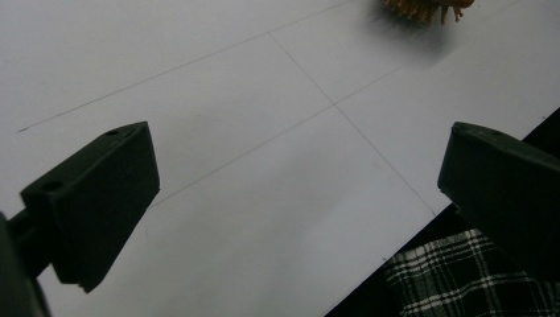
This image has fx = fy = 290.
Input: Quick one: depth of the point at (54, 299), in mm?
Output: 145 mm
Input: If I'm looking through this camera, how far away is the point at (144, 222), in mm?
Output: 168 mm
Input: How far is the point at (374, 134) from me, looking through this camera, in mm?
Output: 216 mm
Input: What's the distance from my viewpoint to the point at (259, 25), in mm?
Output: 258 mm
